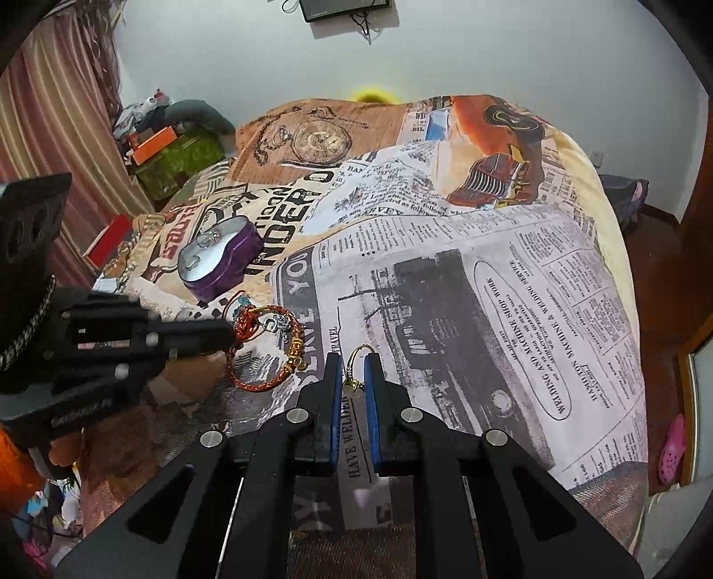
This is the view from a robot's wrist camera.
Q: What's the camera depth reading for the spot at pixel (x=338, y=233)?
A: around 0.230 m
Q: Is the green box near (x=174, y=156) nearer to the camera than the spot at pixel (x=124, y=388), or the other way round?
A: the spot at pixel (x=124, y=388)
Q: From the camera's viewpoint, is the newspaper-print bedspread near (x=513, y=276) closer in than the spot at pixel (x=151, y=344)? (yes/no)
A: no
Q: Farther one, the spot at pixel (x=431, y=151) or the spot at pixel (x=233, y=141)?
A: the spot at pixel (x=233, y=141)
